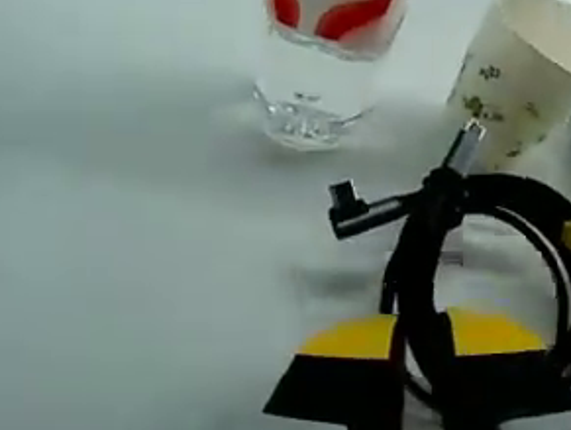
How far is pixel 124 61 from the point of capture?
210 millimetres

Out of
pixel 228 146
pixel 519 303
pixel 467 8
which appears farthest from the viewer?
pixel 467 8

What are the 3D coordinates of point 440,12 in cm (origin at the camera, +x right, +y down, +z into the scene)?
(11.5, -15.6, 27.7)

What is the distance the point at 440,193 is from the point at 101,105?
16.7cm

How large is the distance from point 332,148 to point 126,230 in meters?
0.103

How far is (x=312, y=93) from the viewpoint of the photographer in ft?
0.537

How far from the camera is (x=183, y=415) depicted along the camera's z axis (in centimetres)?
13.2

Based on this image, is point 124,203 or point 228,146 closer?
point 124,203

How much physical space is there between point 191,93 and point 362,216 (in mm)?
120

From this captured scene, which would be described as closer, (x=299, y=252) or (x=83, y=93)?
(x=299, y=252)

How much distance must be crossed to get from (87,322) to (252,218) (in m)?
0.082

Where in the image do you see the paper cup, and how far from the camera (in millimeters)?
(524, 73), 140 millimeters

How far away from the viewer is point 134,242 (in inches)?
6.39

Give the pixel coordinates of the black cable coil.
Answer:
[497,293]

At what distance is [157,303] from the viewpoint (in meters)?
0.152

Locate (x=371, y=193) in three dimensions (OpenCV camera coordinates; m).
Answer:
(0.039, -0.010, 0.186)

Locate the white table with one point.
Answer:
(36, 185)

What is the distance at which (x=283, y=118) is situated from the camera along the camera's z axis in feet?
0.605

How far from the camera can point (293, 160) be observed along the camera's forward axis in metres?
0.191

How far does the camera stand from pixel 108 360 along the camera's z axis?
0.453ft
